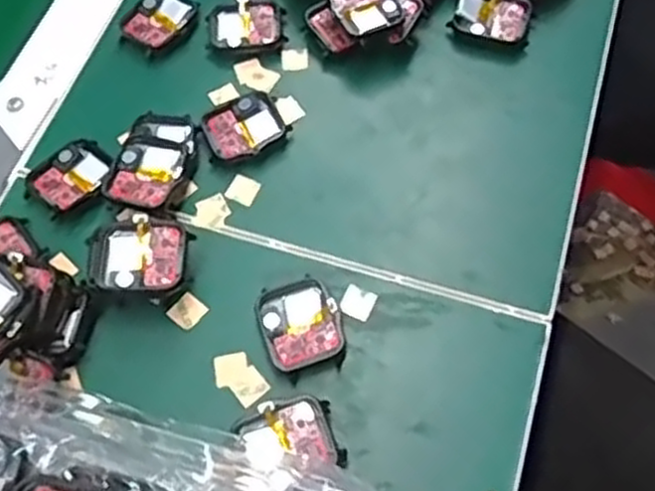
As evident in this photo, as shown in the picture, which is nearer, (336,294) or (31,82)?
(336,294)

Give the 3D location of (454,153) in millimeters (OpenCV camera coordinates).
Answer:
(71, -52, 426)

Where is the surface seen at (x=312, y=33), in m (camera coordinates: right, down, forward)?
(-0.009, -0.128, 0.453)

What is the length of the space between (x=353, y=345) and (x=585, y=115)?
190 mm

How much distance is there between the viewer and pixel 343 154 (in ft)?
1.397

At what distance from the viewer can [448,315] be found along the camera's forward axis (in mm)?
381

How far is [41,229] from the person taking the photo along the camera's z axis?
41.1 cm

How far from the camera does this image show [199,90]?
1.469 ft

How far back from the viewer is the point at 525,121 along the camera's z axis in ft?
1.429

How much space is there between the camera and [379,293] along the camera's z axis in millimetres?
387

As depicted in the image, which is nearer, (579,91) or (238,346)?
(238,346)

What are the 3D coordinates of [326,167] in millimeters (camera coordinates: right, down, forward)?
(-1, -44, 423)

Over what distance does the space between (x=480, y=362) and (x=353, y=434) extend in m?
0.070

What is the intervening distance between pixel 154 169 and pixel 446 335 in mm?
176

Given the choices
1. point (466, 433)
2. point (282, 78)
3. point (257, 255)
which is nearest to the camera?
point (466, 433)

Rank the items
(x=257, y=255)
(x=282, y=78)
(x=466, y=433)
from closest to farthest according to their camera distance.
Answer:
(x=466, y=433)
(x=257, y=255)
(x=282, y=78)

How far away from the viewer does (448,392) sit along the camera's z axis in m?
0.368

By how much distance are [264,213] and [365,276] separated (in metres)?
0.067

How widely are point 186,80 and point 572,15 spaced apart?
23.5cm

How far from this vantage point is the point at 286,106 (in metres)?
0.438

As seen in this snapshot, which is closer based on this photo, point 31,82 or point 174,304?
point 174,304

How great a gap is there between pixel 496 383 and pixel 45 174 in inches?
10.34

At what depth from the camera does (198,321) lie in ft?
1.271
